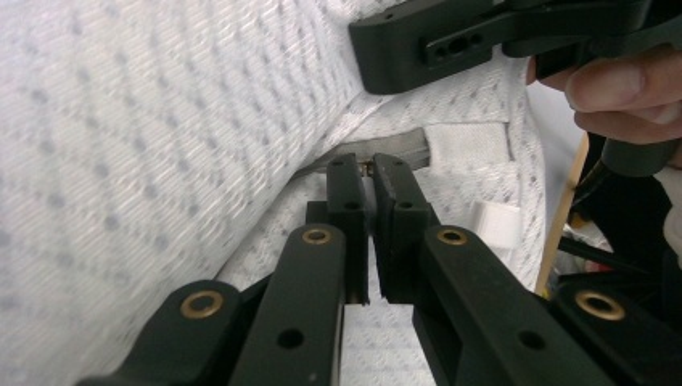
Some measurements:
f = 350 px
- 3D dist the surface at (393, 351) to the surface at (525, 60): 126 millimeters
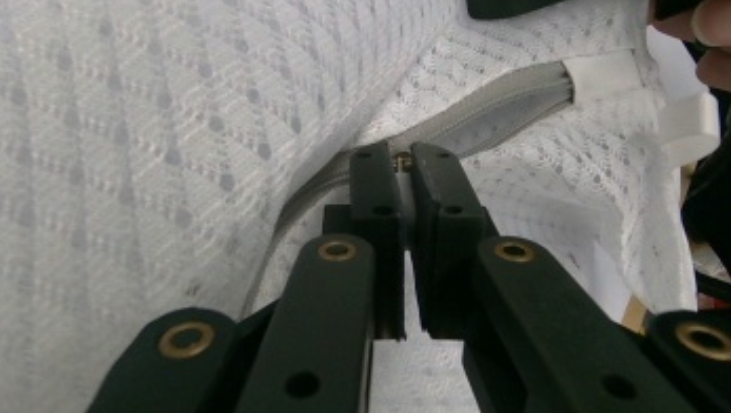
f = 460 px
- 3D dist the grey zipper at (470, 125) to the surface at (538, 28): 46 millimeters
